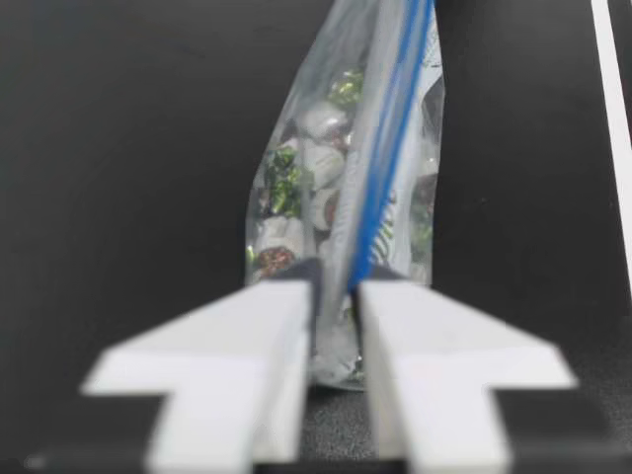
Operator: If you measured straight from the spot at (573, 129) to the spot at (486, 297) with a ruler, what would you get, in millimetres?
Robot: Around 131 millimetres, point to point.
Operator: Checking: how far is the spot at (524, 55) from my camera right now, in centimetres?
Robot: It's 39.5 centimetres away.
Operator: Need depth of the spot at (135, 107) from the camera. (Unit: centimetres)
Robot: It's 34.4 centimetres away.
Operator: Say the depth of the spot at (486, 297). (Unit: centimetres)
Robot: It's 29.4 centimetres away.
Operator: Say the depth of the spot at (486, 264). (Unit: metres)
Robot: It's about 0.304 metres away.
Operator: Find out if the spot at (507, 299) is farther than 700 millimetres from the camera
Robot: no
